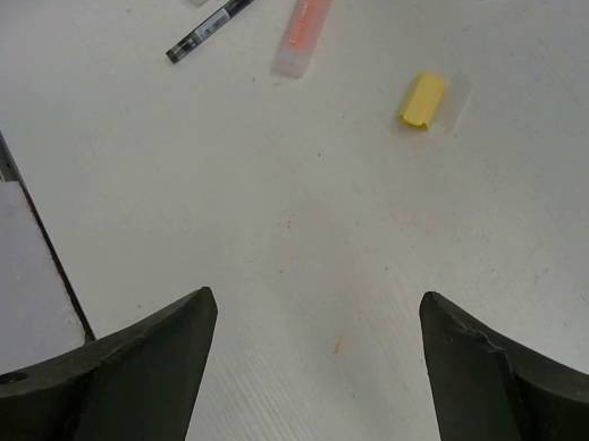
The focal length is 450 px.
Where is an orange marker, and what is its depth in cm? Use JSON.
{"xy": [297, 42], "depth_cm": 32.9}
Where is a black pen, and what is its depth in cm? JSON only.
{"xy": [219, 18], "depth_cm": 34.4}
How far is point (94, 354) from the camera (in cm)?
9.0
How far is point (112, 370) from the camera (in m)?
0.084
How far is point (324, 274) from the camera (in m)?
0.306
